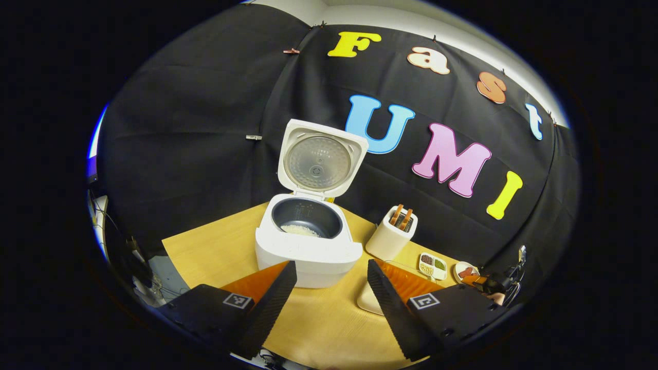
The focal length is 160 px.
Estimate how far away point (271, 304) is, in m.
0.077
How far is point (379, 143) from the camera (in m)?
0.703
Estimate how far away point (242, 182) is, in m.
0.957
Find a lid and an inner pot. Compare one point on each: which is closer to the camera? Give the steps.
Lid: pixel (323, 150), depth ≈ 45.2 cm
Inner pot: pixel (295, 211), depth ≈ 53.7 cm
Compare the depths: 45.2 < 53.7
Closer to the camera: lid
